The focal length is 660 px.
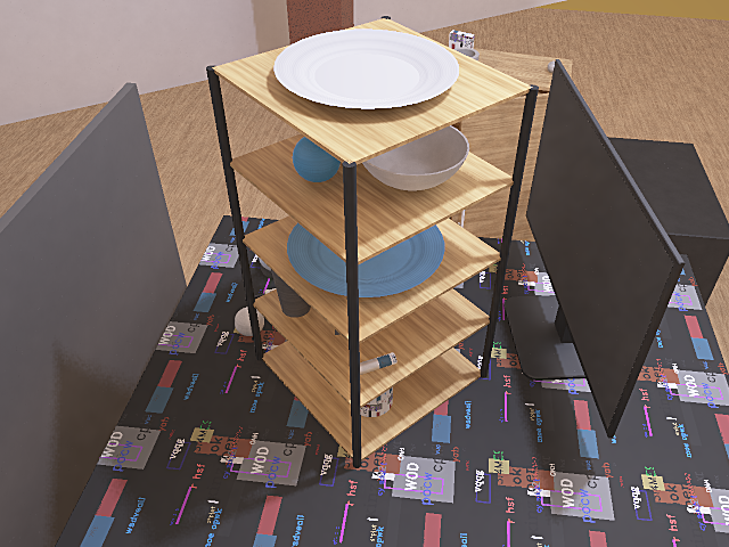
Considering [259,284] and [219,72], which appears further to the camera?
[259,284]

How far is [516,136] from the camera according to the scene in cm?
231.7

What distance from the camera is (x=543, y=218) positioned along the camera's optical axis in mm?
1327

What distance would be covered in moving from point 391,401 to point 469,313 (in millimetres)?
205

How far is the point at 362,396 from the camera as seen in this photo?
1011 mm

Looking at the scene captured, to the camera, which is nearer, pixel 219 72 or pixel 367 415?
pixel 219 72

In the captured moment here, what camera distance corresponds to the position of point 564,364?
1.232 m

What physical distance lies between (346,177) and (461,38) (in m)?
1.919

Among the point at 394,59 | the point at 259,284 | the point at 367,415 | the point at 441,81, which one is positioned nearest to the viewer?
the point at 441,81

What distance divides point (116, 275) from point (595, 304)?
3.151ft

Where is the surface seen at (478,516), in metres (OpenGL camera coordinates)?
(0.177, -0.377, -1.017)

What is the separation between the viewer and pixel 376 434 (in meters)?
1.126

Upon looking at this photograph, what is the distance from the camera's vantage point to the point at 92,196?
1.292m

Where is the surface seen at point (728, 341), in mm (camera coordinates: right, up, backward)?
(1424, -266, -2515)

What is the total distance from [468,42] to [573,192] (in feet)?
4.802

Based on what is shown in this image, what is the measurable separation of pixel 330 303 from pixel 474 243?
0.264 metres

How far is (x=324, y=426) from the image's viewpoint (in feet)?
3.749

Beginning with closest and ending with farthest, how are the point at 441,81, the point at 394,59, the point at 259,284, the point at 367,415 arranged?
1. the point at 441,81
2. the point at 394,59
3. the point at 367,415
4. the point at 259,284

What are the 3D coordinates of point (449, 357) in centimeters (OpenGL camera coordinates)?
(16.2, -16.0, -125.4)

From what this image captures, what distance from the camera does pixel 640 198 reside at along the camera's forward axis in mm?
884

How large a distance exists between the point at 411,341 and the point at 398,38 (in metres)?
0.474

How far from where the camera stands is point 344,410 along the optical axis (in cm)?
116.5
